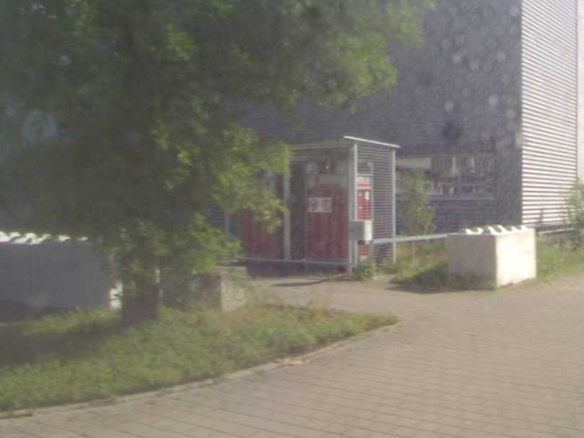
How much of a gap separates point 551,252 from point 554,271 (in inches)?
70.3

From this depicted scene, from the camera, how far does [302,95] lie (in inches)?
313

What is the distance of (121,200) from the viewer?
7597 millimetres

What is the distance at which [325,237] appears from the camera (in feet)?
41.7

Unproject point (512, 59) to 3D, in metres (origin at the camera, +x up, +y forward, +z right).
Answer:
(3.82, 16.98, 5.48)

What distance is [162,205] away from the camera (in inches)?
260

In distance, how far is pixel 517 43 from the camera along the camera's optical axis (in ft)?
55.5

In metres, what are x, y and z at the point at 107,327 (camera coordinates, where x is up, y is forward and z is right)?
(-1.01, 7.31, -1.77)

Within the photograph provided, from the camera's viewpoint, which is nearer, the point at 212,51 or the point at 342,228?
the point at 212,51

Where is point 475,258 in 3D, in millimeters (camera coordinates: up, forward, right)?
(-563, 10245, 2709)

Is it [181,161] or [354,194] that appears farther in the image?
[354,194]

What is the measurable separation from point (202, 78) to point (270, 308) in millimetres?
3399

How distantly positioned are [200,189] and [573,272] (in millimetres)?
7767

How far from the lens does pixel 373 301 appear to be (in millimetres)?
9411

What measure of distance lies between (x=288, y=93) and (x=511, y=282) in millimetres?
4862

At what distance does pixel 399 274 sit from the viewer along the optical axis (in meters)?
12.1

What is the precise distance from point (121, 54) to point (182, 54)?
90.6 inches

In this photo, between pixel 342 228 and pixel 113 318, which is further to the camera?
pixel 342 228

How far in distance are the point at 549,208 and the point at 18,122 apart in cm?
1463

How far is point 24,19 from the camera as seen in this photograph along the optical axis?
5424mm

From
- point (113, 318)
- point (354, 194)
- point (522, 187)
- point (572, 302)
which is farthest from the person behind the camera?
point (522, 187)

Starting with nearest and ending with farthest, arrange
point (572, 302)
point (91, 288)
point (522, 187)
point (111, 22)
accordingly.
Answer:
1. point (111, 22)
2. point (572, 302)
3. point (91, 288)
4. point (522, 187)

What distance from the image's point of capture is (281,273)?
42.0 feet
